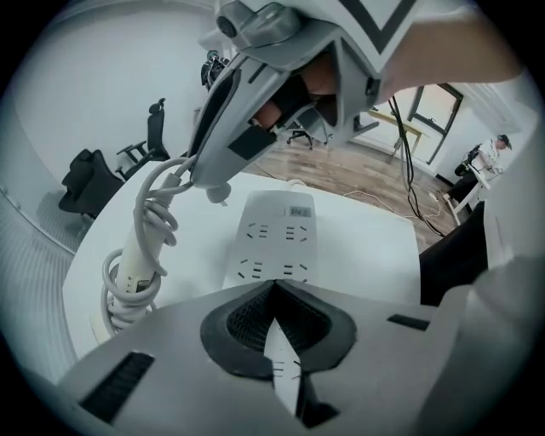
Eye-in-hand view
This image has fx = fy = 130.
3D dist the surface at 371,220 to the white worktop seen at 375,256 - 2.6 in
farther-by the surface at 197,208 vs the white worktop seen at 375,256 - 2.0 in
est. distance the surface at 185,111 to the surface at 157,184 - 95.5 in
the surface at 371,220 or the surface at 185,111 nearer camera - the surface at 371,220
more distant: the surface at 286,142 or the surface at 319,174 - the surface at 286,142
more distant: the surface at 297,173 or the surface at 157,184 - the surface at 297,173
